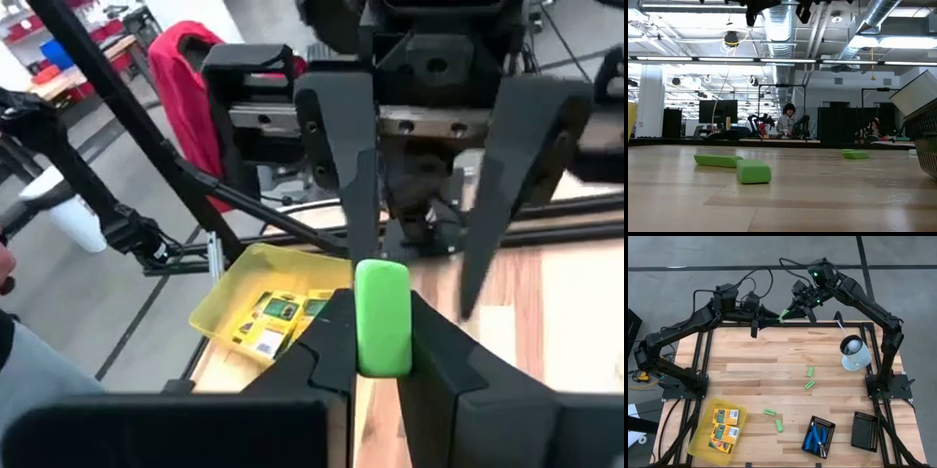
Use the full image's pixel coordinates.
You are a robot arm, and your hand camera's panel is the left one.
> The small green block seen at (382, 316) length? [mm] Reply in plain English.
The actual length of the small green block seen at (382, 316) is close to 22 millimeters.
> Camera distance of the small green block seen at (382, 316)? [mm] Reply in plain English.
In camera coordinates, the small green block seen at (382, 316) has a depth of 80 millimeters.
